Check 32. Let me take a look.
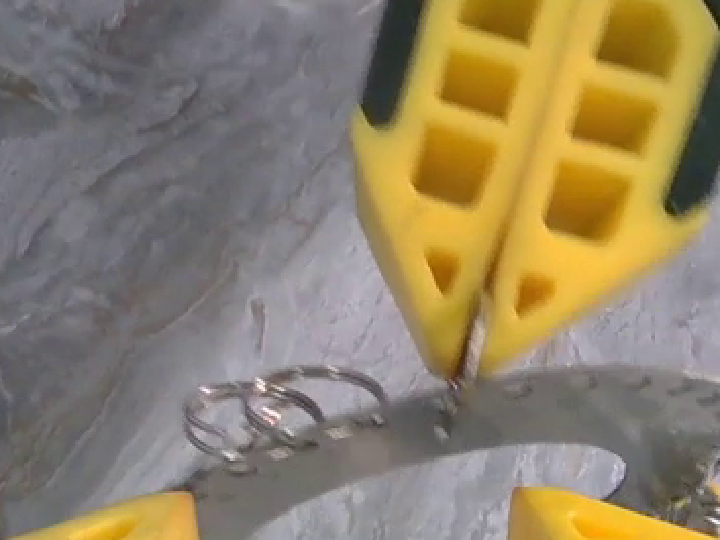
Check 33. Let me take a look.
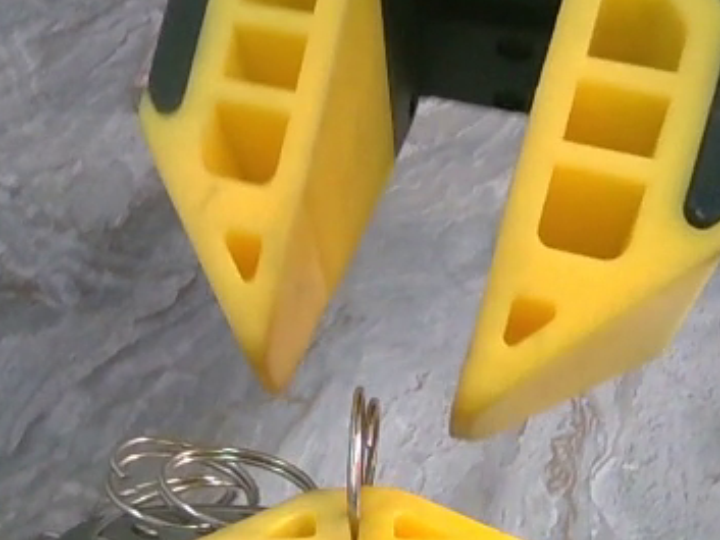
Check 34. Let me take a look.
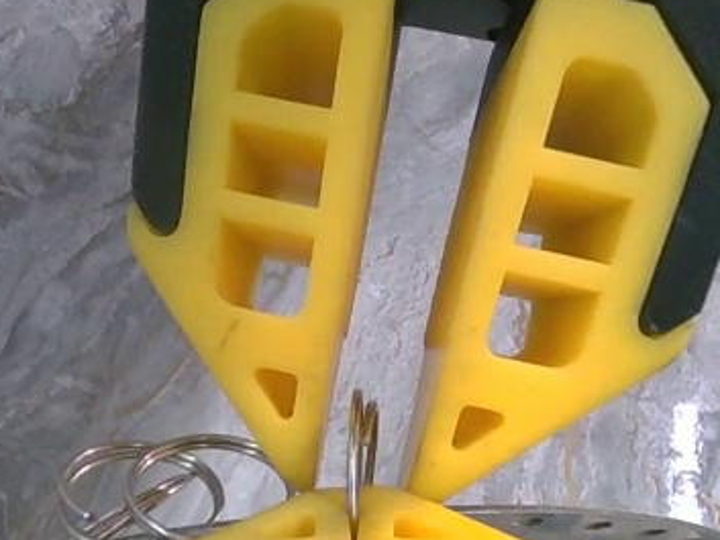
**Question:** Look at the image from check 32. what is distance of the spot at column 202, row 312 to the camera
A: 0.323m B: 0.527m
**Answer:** A

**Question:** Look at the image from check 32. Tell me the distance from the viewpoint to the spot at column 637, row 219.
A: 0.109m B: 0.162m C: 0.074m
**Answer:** A

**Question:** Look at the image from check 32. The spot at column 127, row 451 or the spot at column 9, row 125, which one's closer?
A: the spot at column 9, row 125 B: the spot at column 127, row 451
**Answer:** B

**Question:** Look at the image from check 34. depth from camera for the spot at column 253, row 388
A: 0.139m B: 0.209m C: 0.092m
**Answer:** C

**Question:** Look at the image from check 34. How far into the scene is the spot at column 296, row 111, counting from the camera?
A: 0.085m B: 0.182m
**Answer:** A

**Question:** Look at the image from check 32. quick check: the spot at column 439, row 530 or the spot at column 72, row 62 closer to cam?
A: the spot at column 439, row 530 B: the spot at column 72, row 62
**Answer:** A

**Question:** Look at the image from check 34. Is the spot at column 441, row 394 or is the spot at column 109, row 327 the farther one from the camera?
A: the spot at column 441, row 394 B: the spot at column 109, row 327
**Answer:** B

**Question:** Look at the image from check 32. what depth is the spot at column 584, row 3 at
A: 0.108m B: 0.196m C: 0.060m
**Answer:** A

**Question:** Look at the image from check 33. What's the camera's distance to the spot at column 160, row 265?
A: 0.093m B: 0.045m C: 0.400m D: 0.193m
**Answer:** C

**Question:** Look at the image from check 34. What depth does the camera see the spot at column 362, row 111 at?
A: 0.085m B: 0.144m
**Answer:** A

